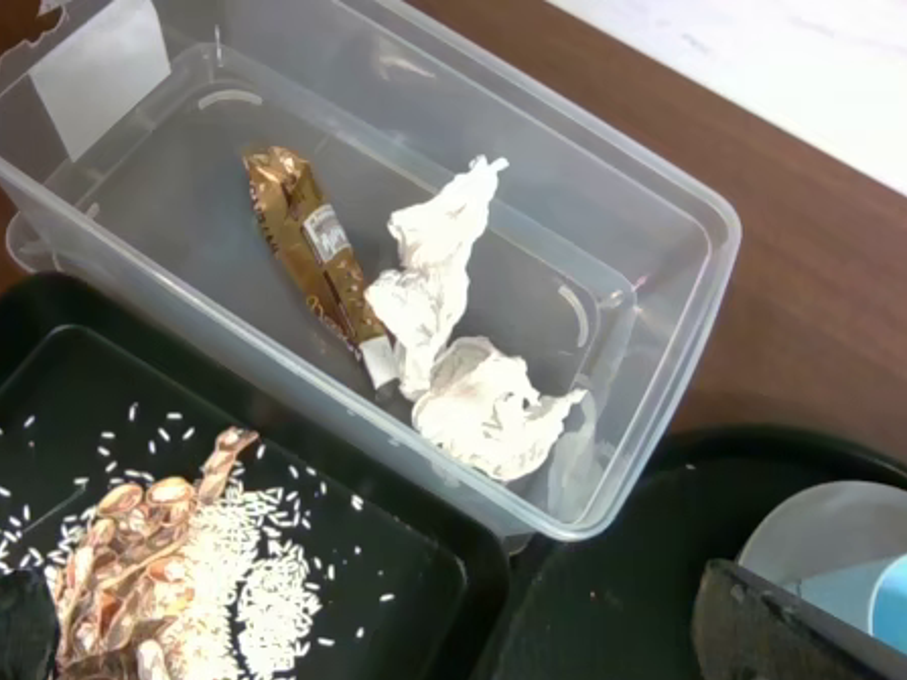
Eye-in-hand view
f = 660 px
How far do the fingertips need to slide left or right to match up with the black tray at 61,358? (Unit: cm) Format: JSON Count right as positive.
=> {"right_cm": -16.3}
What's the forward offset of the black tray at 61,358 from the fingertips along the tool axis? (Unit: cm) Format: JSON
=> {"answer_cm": 23.2}
